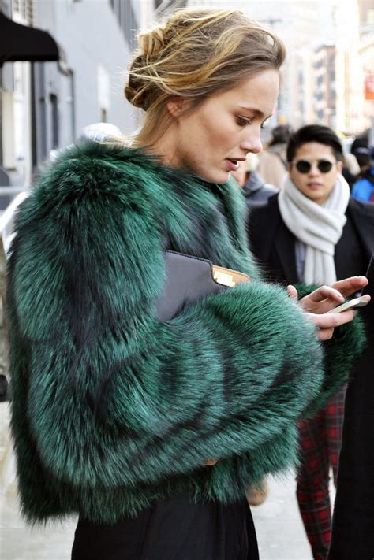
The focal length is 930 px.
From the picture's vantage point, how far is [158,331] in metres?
1.76

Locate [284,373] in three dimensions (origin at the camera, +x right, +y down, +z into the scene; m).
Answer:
(0.19, 0.19, 1.87)

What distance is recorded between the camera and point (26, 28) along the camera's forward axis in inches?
353

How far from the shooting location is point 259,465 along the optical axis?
1.92m

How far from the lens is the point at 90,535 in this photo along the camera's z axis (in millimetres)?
1916

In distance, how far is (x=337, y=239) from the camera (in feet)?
14.6

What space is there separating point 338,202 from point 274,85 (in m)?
2.69

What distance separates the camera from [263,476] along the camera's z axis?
6.35ft

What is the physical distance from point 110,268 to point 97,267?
0.02 meters

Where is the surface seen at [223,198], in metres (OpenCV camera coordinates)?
(0.09, -0.19, 2.21)

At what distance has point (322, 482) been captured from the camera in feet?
13.2

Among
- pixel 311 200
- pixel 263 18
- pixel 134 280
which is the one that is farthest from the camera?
pixel 263 18

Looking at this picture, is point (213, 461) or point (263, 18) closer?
point (213, 461)

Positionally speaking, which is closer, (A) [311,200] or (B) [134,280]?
(B) [134,280]

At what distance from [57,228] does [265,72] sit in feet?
1.87

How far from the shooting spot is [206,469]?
1887 millimetres

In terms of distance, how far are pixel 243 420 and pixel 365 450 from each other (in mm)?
466

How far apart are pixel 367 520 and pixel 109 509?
65 centimetres

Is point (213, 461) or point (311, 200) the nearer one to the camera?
point (213, 461)

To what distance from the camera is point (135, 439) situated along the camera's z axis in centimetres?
172

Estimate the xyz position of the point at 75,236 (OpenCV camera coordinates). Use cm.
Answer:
(-21, -8, 173)

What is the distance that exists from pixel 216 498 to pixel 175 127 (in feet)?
2.58

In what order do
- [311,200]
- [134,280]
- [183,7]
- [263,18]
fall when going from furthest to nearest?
1. [263,18]
2. [311,200]
3. [183,7]
4. [134,280]
